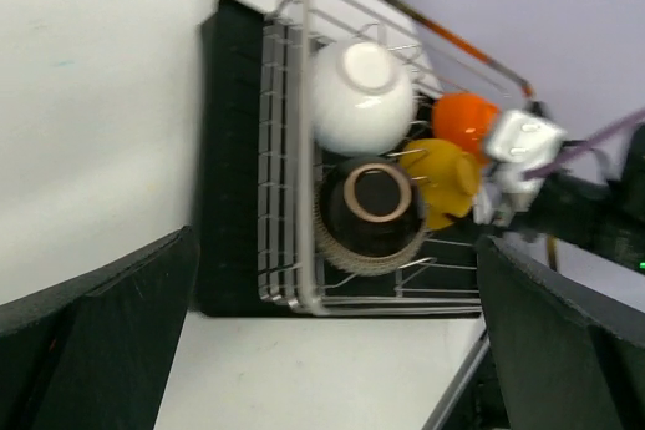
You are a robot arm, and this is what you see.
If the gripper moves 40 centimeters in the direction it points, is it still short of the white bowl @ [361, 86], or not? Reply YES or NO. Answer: NO
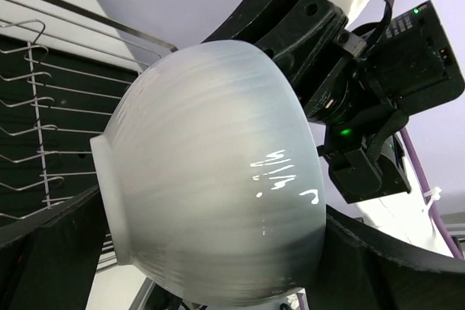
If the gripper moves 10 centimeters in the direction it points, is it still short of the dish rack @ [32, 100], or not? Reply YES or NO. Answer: YES
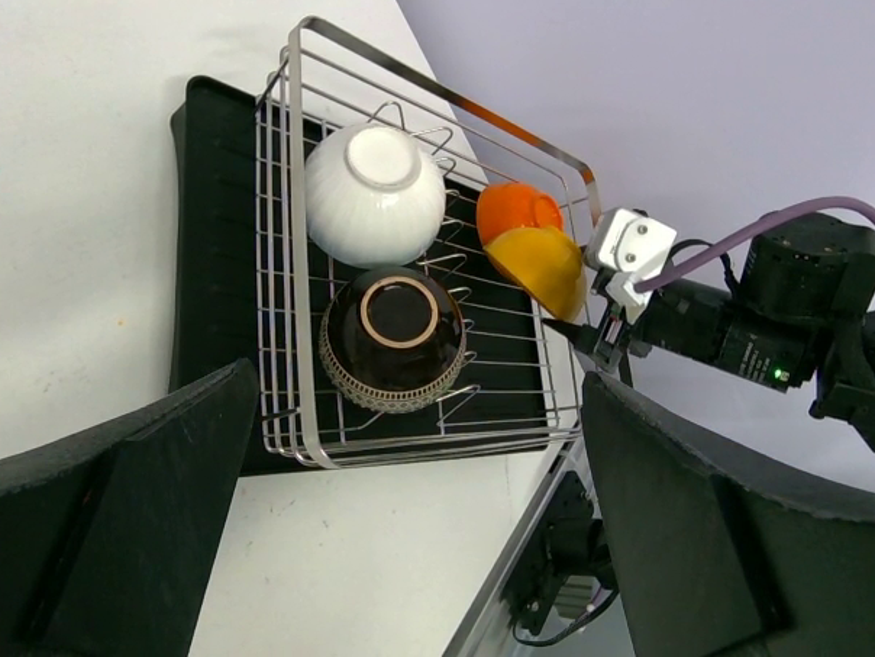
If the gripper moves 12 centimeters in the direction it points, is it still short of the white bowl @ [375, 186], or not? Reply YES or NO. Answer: YES
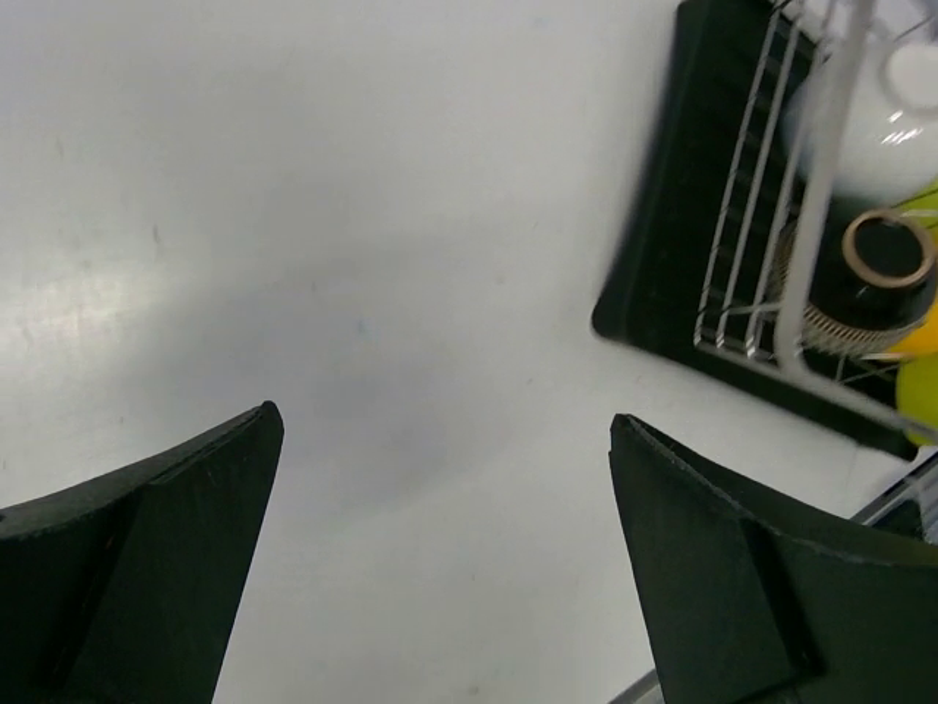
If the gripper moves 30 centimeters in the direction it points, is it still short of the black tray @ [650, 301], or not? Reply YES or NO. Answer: NO
